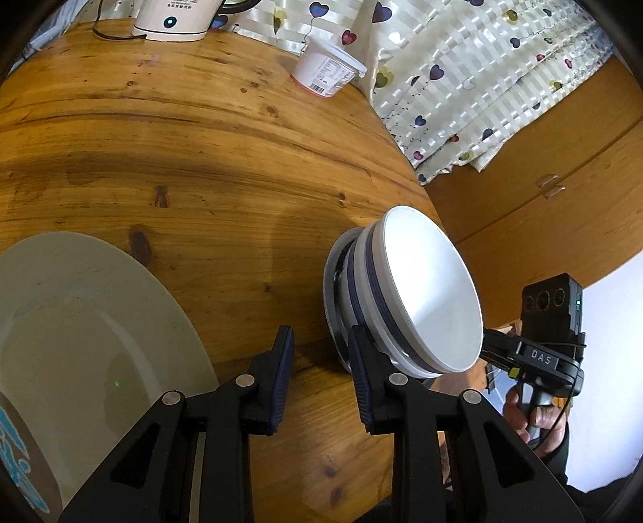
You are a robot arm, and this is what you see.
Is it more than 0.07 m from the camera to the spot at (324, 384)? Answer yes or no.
yes
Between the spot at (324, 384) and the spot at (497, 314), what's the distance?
0.989 m
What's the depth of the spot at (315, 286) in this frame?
0.182 m
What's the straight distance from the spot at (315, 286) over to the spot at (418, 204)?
0.280 m
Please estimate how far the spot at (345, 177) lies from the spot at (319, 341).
0.190 m
